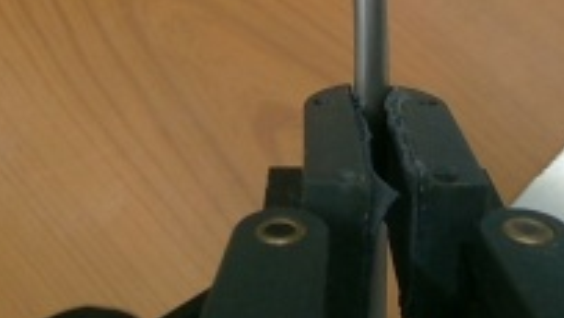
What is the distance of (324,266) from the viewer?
0.06m

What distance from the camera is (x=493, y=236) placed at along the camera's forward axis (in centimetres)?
6.6

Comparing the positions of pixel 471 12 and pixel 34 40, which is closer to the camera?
pixel 471 12

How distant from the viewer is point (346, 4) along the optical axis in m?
0.21

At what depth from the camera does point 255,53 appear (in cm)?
21.3

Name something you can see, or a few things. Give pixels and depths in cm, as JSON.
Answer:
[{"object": "tray", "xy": [12, 45], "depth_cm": 24.5}]

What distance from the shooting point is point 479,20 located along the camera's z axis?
7.59 inches

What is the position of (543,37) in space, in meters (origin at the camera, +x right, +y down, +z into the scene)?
(0.084, -0.039, 0.185)

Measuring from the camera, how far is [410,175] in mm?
74

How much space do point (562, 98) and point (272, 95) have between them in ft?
0.31

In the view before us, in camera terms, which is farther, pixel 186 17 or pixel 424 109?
pixel 186 17

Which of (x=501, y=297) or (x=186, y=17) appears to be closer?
(x=501, y=297)

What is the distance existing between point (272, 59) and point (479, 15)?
72 mm

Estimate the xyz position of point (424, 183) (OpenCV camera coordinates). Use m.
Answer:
(0.017, 0.003, 0.071)

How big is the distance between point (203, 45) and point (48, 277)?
0.10 metres

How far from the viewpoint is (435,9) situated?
19.8 centimetres

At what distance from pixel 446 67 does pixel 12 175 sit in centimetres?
16.1

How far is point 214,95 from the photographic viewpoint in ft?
0.70
